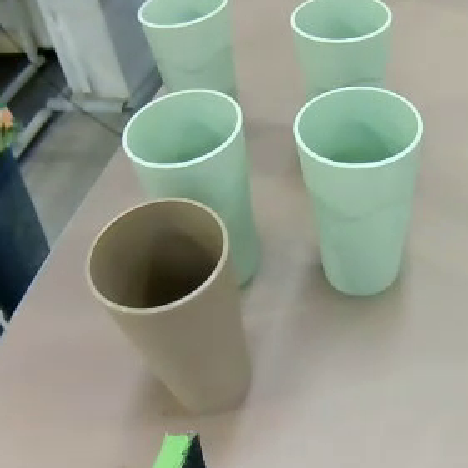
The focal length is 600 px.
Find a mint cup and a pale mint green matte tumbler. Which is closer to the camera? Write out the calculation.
Mint cup: pixel (175, 32), depth ≈ 52.3 cm
Pale mint green matte tumbler: pixel (357, 134), depth ≈ 45.9 cm
Depths: 45.9 < 52.3
Closer to the camera: pale mint green matte tumbler
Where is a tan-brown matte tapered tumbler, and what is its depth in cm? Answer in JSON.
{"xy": [160, 265], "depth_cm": 40.9}
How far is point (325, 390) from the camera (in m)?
0.461
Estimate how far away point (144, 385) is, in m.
0.474
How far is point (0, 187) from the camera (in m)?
0.841
